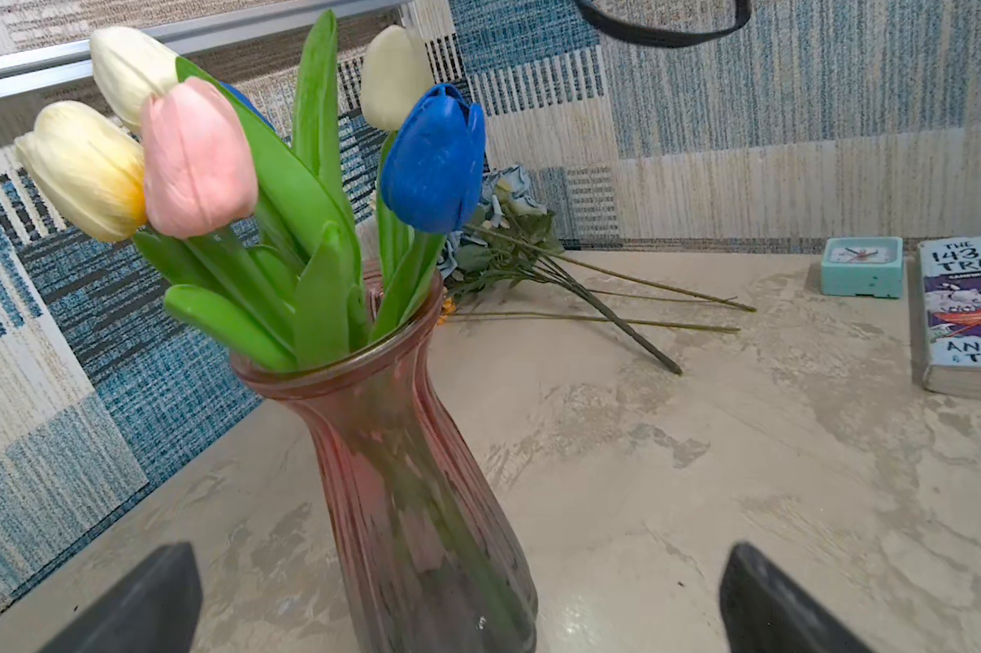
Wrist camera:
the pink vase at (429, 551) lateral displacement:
0.9 cm to the left
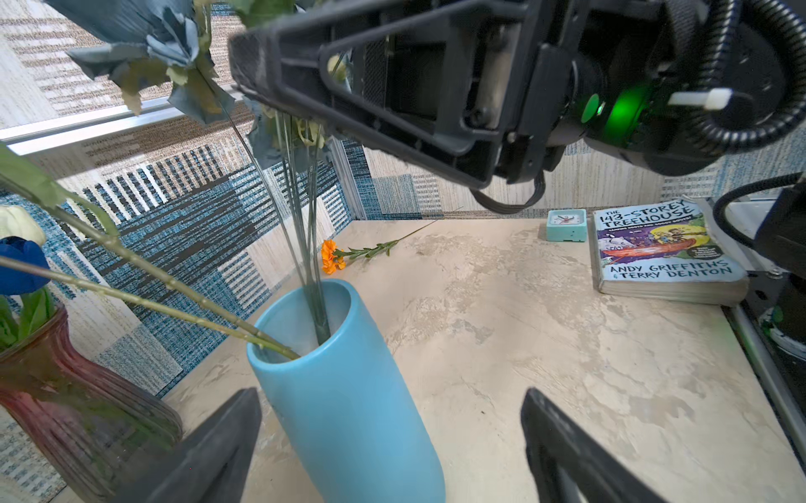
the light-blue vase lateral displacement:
2.0 cm to the left
